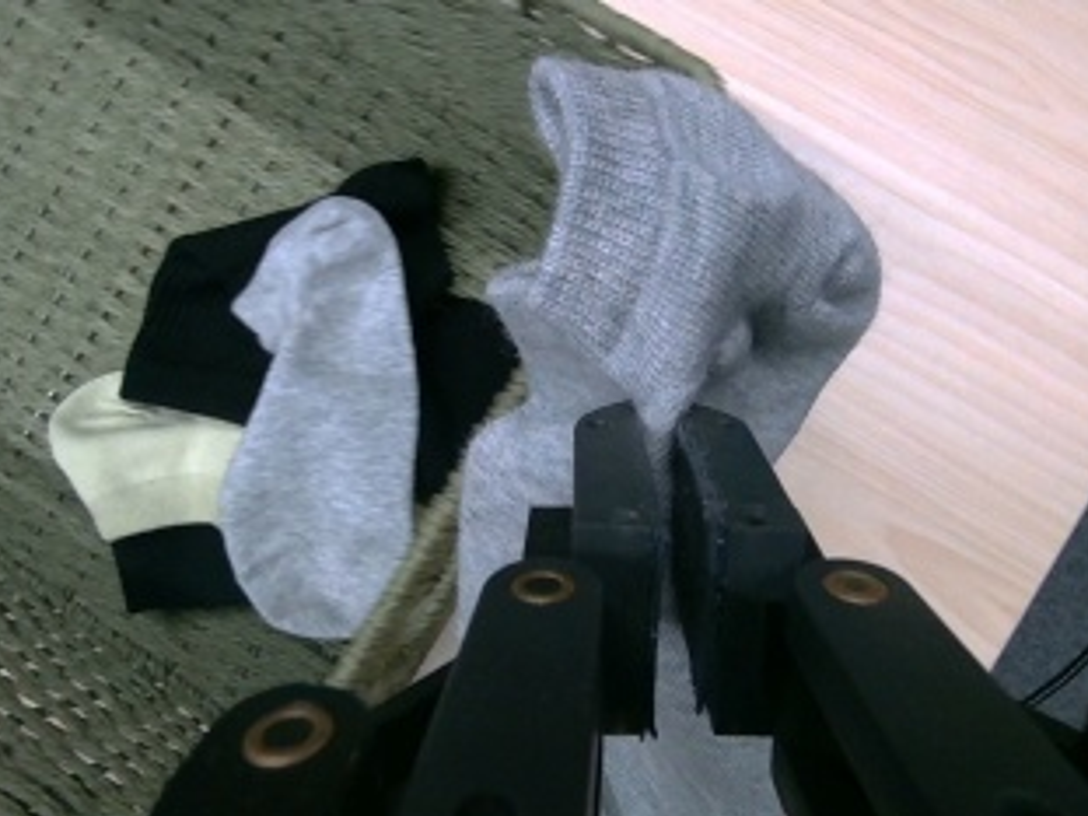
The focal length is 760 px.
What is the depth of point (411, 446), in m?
0.258
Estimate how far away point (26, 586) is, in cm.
30.0
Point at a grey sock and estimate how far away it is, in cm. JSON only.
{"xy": [316, 488], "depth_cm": 26.3}
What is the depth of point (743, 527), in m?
0.081
